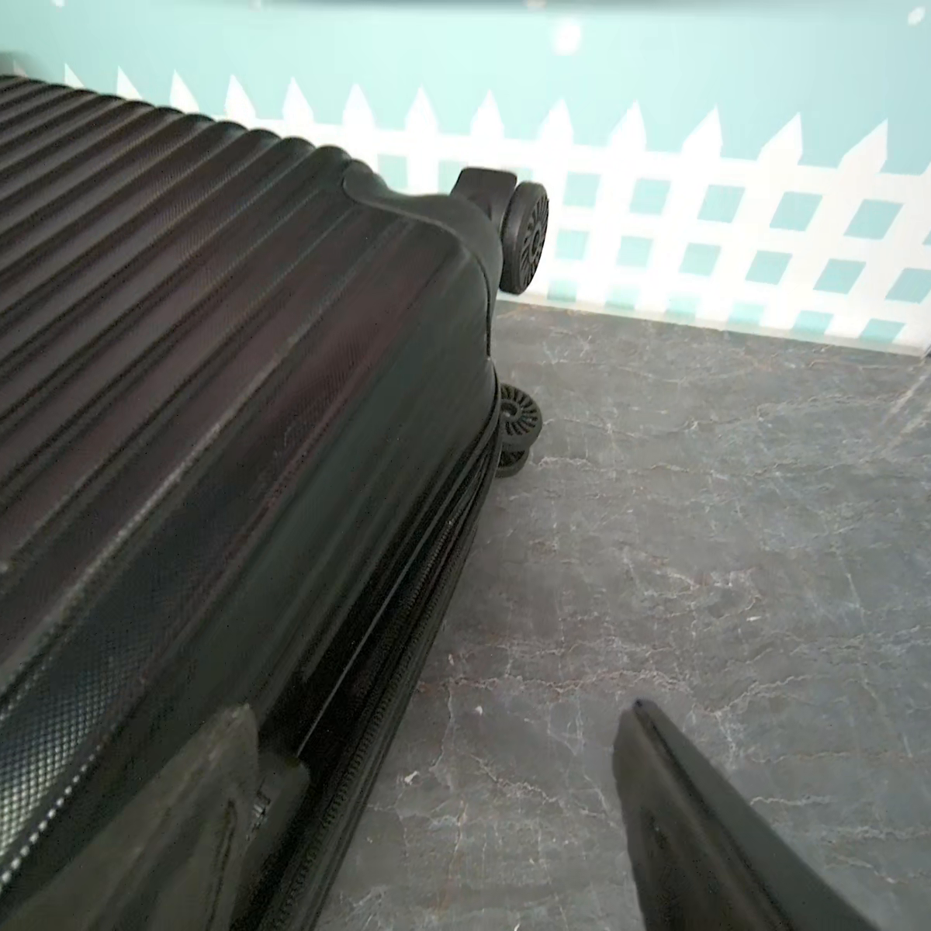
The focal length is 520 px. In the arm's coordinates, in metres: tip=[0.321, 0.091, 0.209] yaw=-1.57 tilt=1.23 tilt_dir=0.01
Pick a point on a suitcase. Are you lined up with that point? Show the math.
Suitcase: at (102, 437)
Where the gripper would land, going straight down: (444, 894)
Gap right in the image ≈ -0.084 m
Gap up in the image ≈ 0.062 m
Image right, in the arm's axes = (cos(yaw), sin(yaw)) = (cos(-1.57), sin(-1.57)) = (0.001, -1.000)
Image up, in the arm's axes = (-sin(yaw), cos(yaw)) = (1.000, 0.001)
Move = gap right × image right + gap up × image up = -0.084 × (0.001, -1.000) + 0.062 × (1.000, 0.001) = (0.062, 0.084) m
Target = tip + move = (0.321, 0.091) + (0.062, 0.084) = (0.383, 0.175) m
Length of the move = √(0.062² + 0.084²) = 0.104 m
Lined up (within 0.02 m)? 0.104 ≥ 0.02, so no
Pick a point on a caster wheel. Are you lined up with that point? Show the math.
Caster wheel: at (517, 405)
Where the gripper would land, going straight down: (444, 894)
Gap right in the image ≈ 0.058 m
Gap up in the image ≈ 0.284 m
Image right, in the arm's axes = (cos(yaw), sin(yaw)) = (cos(-1.57), sin(-1.57)) = (0.001, -1.000)
Image up, in the arm's axes = (-sin(yaw), cos(yaw)) = (1.000, 0.001)
Move = gap right × image right + gap up × image up = 0.058 × (0.001, -1.000) + 0.284 × (1.000, 0.001) = (0.284, -0.058) m
Target = tip + move = (0.321, 0.091) + (0.284, -0.058) = (0.605, 0.033) m
Length of the move = √(0.284² + (-0.058)²) = 0.290 m
Lined up (within 0.02 m)? 0.290 ≥ 0.02, so no
